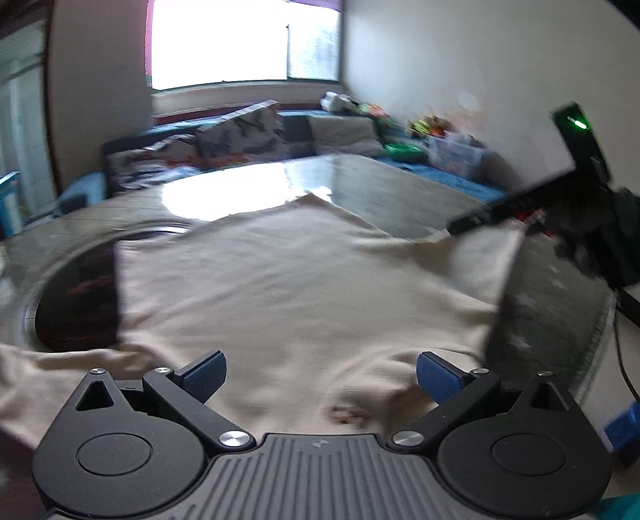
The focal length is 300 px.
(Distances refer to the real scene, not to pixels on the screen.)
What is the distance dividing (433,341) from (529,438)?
0.476ft

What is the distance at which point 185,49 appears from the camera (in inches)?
73.79

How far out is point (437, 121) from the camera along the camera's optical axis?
2032 millimetres

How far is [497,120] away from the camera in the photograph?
1657 millimetres

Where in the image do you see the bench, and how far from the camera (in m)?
[383, 188], 0.501 m

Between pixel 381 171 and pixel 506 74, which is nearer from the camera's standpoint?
pixel 381 171

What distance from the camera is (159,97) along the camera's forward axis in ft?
6.354

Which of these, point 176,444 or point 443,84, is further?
point 443,84

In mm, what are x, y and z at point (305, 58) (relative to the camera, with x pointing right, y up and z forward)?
(-171, 2410, 2524)

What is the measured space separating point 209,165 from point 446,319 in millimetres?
1948

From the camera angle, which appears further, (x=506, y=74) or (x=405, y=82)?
(x=405, y=82)

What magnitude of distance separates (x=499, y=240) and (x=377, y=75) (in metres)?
2.899

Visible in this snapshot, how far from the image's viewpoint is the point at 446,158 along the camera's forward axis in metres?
1.903

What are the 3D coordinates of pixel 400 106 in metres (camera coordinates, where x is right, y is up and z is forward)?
(0.737, 1.653, 2.372)

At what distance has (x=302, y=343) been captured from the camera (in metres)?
0.192

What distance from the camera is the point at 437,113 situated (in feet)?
6.838

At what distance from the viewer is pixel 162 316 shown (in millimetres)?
209

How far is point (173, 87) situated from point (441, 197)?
2.768 m
